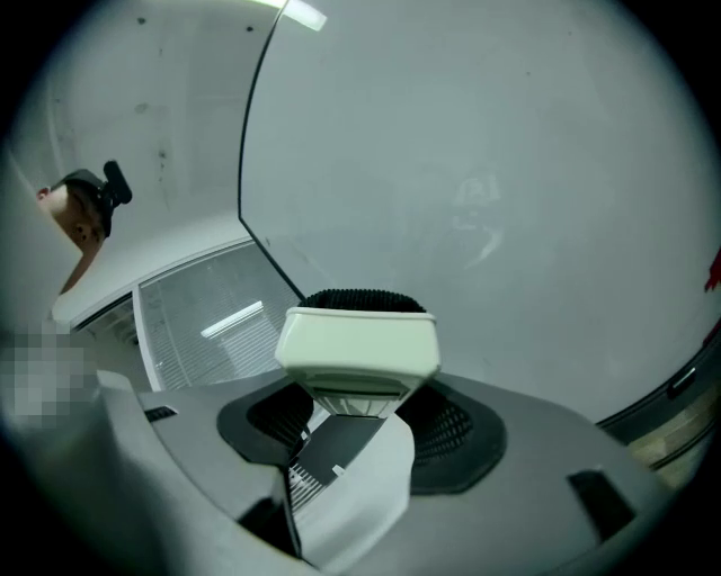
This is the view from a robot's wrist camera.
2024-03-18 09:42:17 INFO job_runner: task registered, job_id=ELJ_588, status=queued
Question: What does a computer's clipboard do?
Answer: It temporarily holds copied or cut data so that it can be pasted elsewhere.

Question: Tell me: pixel [452, 358] or pixel [475, 167], which is nearer the camera?
Answer: The closer one is pixel [475, 167].

Question: Say which is more distant from the camera: pixel [282, 297] or pixel [241, 219].
Answer: My answer is pixel [282, 297].

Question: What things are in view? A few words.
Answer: Gripper, pale block, whiteboard, person, window with blinds

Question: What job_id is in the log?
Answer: The job_id in the log is ELJ_588.

Question: Need depth of the block-shaped whiteboard eraser at [358, 344] from the camera. Answer in cm.
Answer: It's about 5.9 cm away.

Question: Work out whether pixel [222, 155] or pixel [505, 327] is the more distant one.
Answer: pixel [222, 155]

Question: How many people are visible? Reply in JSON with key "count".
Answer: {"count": 1}

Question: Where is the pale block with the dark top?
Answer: It is between the gripper's jaws, in front of the whiteboard.

